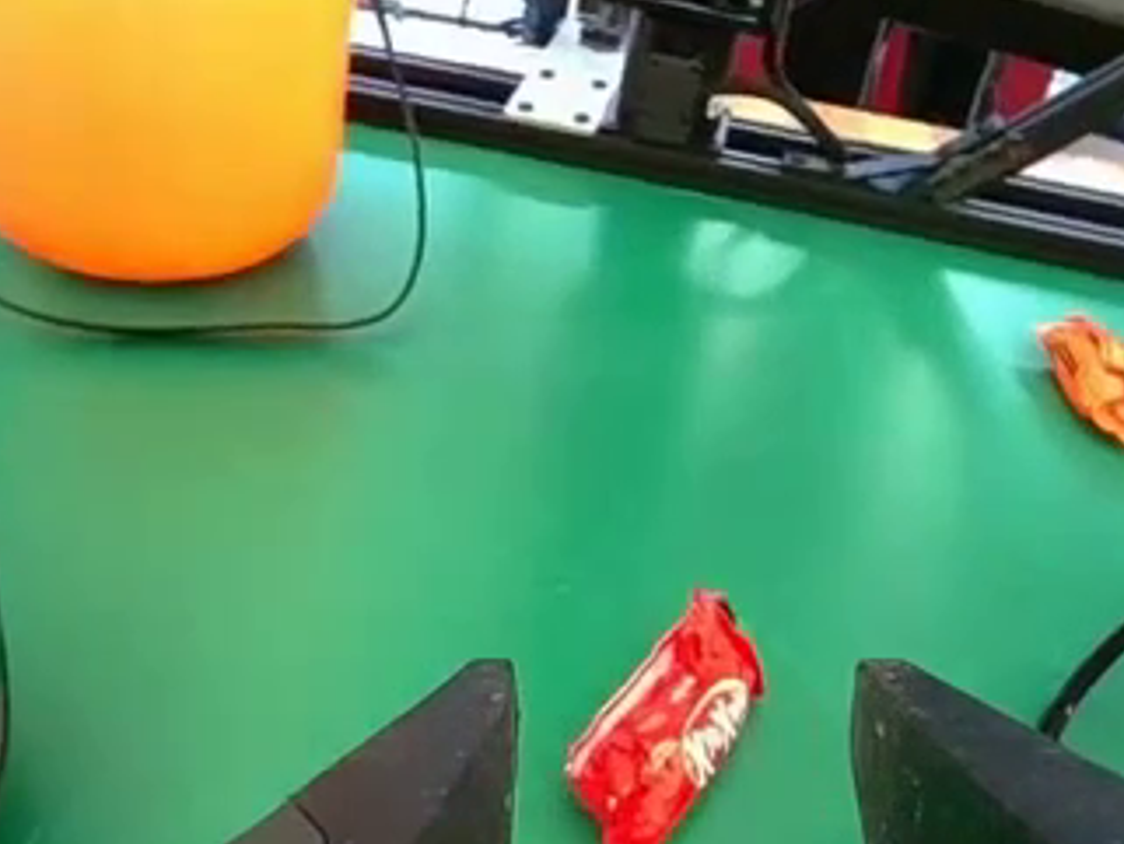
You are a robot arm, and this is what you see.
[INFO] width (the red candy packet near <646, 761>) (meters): 0.034
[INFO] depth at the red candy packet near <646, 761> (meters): 0.288
